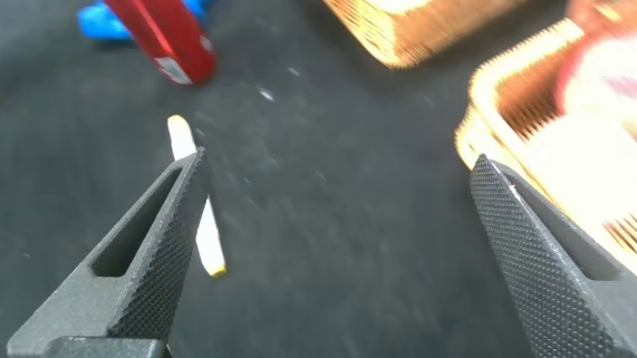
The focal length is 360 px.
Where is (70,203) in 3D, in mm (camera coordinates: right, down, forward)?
(-236, 24, 339)

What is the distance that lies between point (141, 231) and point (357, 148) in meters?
0.231

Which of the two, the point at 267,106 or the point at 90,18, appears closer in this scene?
the point at 267,106

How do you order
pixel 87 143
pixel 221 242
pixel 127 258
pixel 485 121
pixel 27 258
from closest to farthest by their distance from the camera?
pixel 127 258, pixel 485 121, pixel 221 242, pixel 27 258, pixel 87 143

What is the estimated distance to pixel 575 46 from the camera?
0.242 m

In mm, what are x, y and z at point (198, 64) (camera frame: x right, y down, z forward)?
(-117, -112, 351)

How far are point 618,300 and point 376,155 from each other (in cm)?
23.2

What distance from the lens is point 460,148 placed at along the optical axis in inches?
11.13

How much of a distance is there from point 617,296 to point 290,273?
0.725 ft

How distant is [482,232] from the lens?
0.849 ft

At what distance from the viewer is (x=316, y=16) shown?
377 millimetres

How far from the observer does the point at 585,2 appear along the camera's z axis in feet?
0.741

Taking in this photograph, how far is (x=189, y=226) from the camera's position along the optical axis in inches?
4.03

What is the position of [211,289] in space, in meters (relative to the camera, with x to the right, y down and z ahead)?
(-0.083, 0.086, 0.279)

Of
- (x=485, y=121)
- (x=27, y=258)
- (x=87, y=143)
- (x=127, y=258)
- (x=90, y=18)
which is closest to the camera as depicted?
(x=127, y=258)

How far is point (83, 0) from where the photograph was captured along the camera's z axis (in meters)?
0.468

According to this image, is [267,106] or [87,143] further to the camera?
[87,143]

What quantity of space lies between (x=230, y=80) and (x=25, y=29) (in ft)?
1.062

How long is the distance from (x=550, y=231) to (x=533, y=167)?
0.416 feet

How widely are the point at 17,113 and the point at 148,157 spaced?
197mm

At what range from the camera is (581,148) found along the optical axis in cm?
21.5

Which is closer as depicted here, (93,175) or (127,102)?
(93,175)

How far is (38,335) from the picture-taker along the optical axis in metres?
0.064
